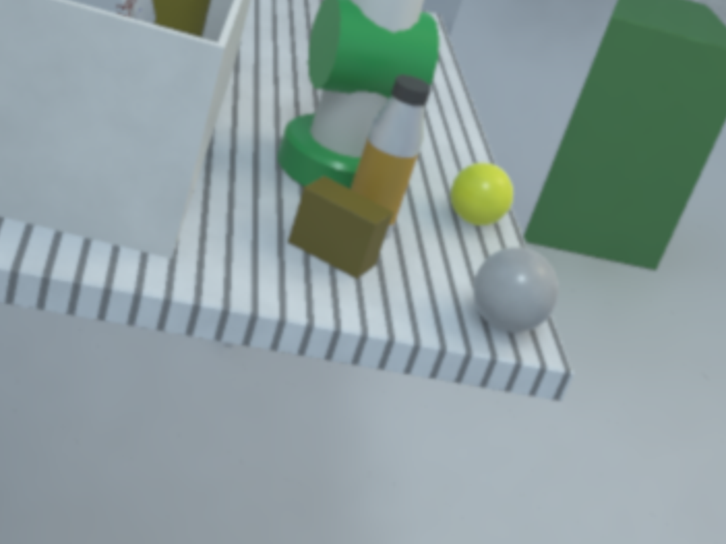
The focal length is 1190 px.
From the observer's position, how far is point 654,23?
2755mm

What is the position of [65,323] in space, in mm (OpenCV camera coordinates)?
(-535, 92, 2221)

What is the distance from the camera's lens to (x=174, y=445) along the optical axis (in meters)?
2.024

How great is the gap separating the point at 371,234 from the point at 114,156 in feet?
0.648

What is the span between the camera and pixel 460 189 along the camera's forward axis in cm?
104.5

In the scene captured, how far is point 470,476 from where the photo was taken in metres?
2.163

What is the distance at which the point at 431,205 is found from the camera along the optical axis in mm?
1080

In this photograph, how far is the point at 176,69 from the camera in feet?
2.659

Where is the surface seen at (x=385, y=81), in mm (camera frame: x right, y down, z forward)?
(19, -160, 994)

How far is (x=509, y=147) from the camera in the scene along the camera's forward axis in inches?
87.06

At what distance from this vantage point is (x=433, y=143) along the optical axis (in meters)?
1.200

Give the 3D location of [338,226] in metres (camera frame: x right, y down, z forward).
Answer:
(-0.018, -0.035, 0.924)

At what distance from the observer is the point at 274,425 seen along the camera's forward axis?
7.014 ft
